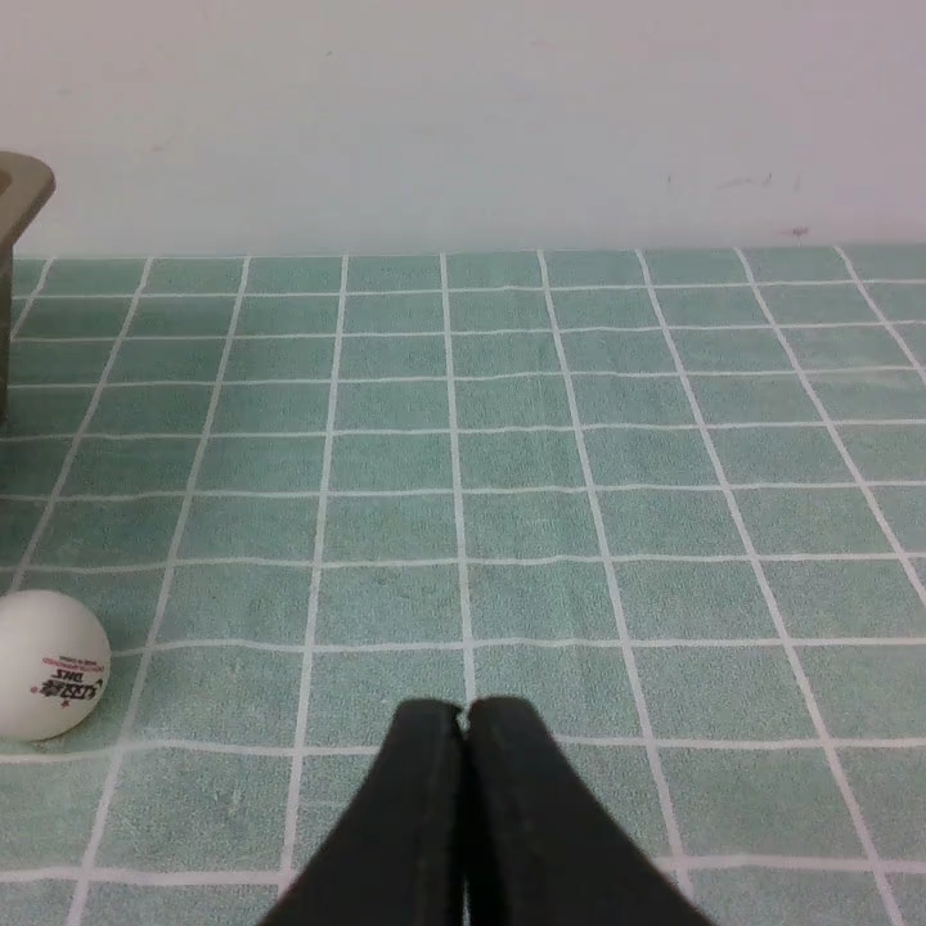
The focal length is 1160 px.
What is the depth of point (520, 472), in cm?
42.5
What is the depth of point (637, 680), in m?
0.339
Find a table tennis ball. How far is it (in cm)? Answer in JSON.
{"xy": [30, 666], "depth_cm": 30.2}
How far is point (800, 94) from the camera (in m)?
0.539
